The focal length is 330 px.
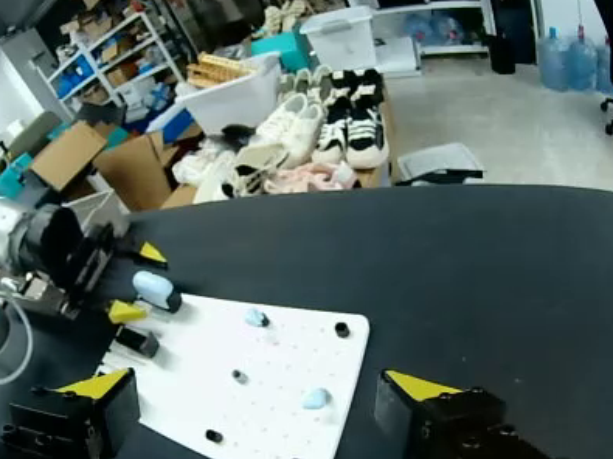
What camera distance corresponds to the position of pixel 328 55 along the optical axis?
124.2 cm

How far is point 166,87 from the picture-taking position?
10.542 feet

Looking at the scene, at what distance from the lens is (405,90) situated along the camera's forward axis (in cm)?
233.6

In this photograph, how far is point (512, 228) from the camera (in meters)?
0.304

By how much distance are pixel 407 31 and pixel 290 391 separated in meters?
3.177

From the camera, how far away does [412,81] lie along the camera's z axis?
95.78 inches

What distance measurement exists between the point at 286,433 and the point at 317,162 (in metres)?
0.751

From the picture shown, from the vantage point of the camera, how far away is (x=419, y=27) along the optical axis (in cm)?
244.5

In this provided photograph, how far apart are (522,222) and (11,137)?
16.077ft

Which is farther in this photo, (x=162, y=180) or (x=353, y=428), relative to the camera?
(x=162, y=180)

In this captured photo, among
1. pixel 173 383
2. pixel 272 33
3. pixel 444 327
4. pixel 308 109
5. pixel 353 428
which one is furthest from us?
pixel 272 33

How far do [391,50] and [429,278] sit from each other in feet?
4.791

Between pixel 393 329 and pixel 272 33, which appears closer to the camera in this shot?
pixel 393 329

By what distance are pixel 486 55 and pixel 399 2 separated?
94.0 centimetres

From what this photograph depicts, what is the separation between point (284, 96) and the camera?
3.968 feet

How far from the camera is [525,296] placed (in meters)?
0.250

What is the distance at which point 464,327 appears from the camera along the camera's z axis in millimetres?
252

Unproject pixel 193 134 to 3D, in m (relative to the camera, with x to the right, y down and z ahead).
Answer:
(-0.734, -0.649, 2.023)

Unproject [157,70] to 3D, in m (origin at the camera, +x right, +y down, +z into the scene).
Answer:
(-1.555, -1.792, 3.022)

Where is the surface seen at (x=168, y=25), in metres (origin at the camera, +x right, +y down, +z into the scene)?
(-1.326, -2.164, 2.698)

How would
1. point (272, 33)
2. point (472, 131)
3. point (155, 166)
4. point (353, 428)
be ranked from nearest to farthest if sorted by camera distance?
point (353, 428) → point (272, 33) → point (155, 166) → point (472, 131)

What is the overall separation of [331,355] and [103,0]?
4.282m

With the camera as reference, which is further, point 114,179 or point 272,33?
point 114,179
